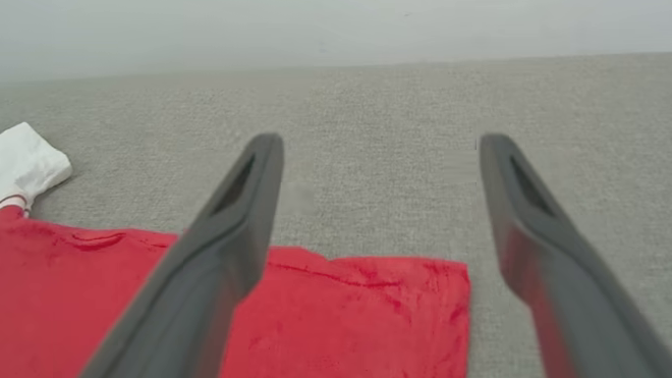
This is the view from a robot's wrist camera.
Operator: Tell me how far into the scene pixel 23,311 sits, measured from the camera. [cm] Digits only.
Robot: 29
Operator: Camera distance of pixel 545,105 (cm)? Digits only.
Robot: 37
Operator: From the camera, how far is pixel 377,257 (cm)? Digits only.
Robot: 27
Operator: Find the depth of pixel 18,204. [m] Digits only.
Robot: 0.34
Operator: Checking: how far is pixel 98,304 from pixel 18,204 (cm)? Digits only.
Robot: 11
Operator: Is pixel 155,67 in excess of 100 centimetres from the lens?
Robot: No.
